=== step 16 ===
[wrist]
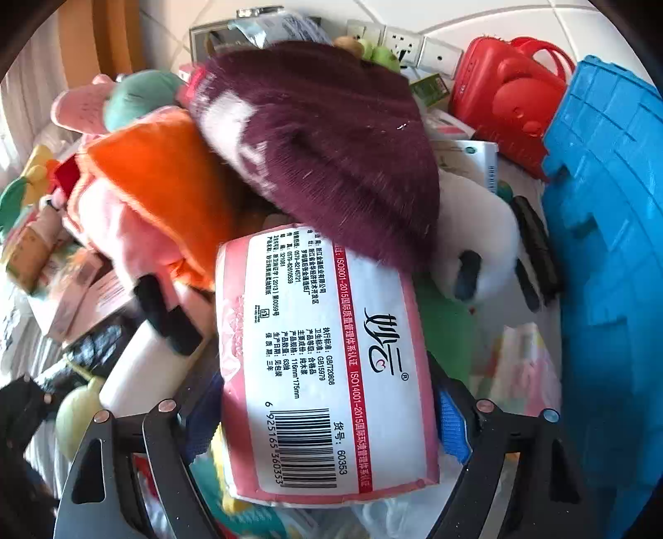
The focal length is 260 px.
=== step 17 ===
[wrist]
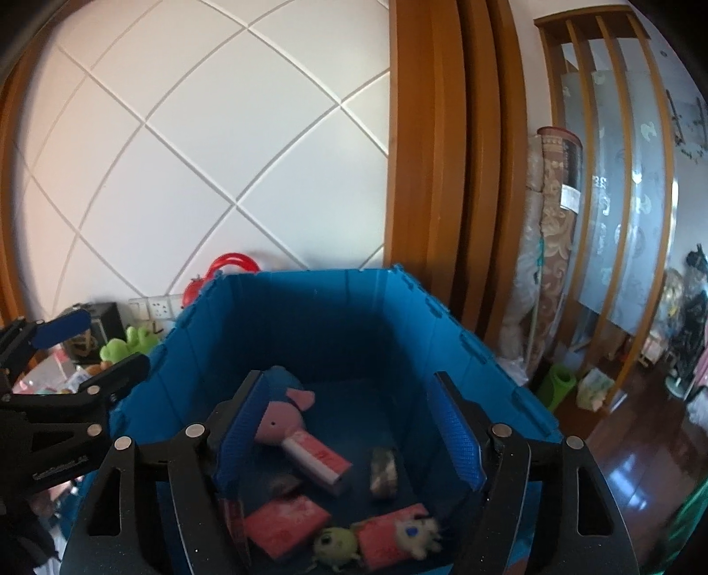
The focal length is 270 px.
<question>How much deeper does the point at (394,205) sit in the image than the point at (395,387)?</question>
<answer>16.5 cm</answer>
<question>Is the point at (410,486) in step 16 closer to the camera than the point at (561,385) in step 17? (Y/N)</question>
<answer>Y</answer>
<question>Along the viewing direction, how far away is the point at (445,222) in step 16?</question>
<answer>10.5 cm</answer>
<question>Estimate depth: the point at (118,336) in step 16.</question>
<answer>13.1 cm</answer>
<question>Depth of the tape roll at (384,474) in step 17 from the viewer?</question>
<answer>36.7 cm</answer>
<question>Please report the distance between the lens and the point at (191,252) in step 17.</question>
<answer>70.1 cm</answer>
